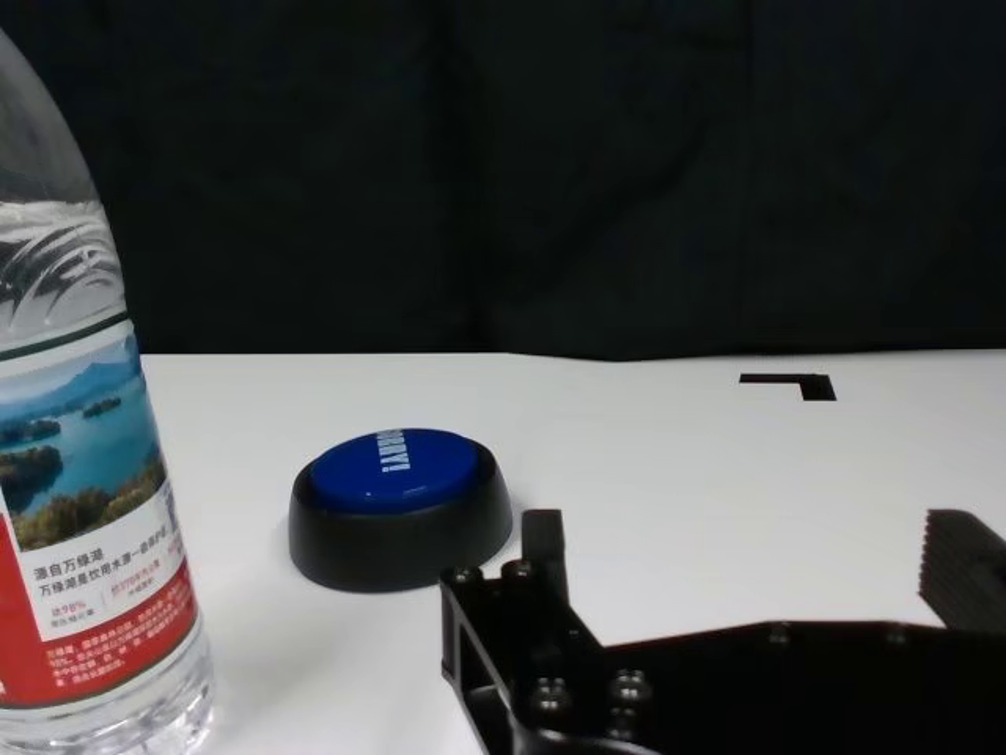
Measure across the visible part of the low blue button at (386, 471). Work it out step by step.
Real size ≈ 6.4 cm
Edge pixels: (310, 471), (475, 471)
Size in pixels = 475 - 310 = 165 px
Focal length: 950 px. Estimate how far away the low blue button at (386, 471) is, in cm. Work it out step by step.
Distance = focal length * real size / size in pixels = 950 * 6.4 / 165 = 36.8 cm
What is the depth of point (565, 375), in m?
0.557
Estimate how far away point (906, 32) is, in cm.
47.1
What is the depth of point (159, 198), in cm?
59.5
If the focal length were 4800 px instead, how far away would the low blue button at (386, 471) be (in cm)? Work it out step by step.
Distance = focal length * real size / size in pixels = 4800 * 6.4 / 165 = 186.2 cm
